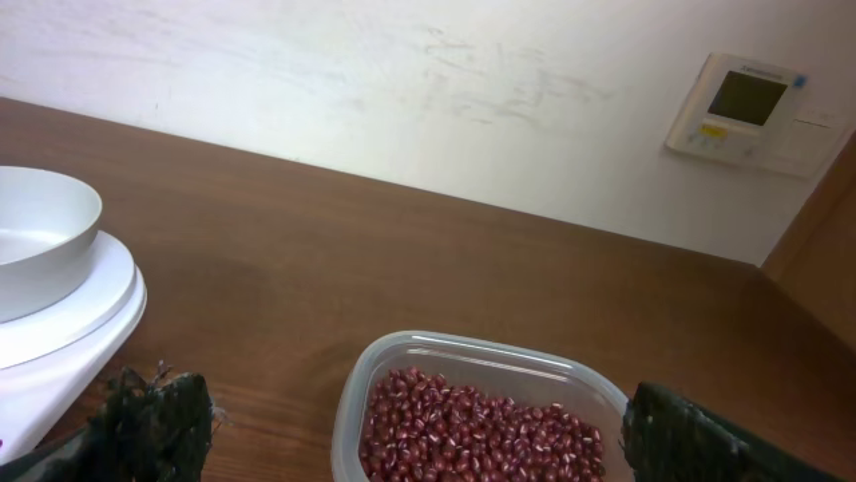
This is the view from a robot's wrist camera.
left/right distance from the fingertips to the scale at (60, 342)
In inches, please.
For the scale at (60, 342): 8.1 inches left.
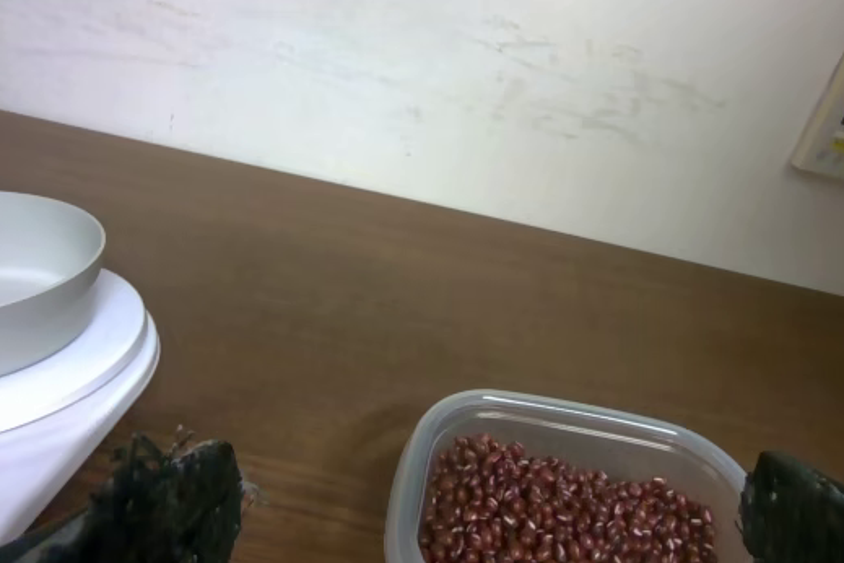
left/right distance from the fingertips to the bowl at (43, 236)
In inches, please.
For the bowl at (43, 236): 10.1 inches left.
